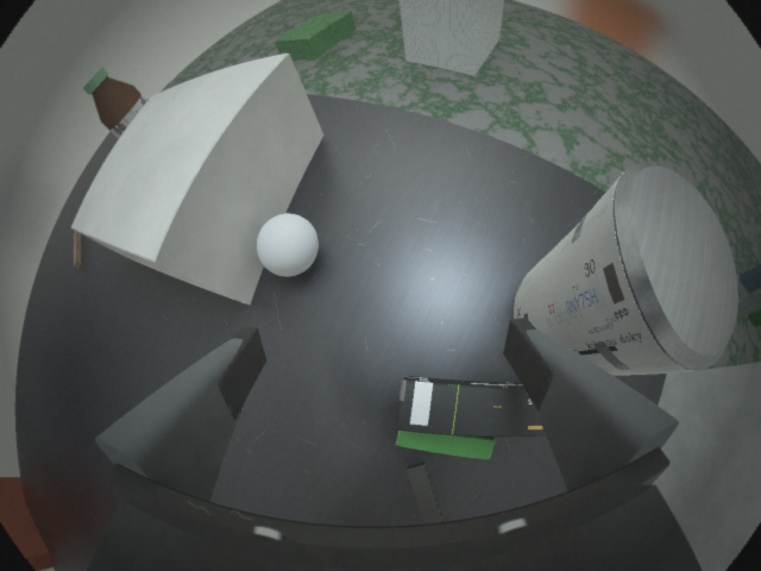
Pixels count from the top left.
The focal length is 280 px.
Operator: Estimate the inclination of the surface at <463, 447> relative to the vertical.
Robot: 90 deg
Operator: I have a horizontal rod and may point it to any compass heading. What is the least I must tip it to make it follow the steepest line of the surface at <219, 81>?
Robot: 0 deg
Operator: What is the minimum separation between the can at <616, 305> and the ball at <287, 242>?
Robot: 12 cm
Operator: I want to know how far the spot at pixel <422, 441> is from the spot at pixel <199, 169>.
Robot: 18 cm
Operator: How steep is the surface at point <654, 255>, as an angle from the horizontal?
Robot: 0 deg
